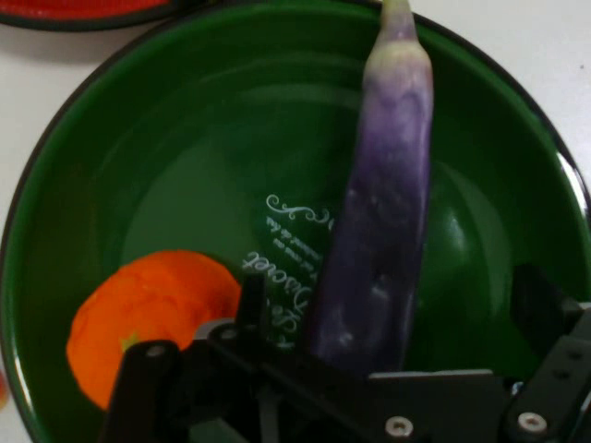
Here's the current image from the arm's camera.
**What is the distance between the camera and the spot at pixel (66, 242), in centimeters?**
22.6 cm

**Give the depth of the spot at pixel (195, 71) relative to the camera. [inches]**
8.9 in

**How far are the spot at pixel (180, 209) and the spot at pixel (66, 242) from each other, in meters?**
0.046 m

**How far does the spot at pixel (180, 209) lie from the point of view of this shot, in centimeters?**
23.4 cm

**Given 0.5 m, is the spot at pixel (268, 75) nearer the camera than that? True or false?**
true

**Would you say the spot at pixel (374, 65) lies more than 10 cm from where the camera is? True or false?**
true

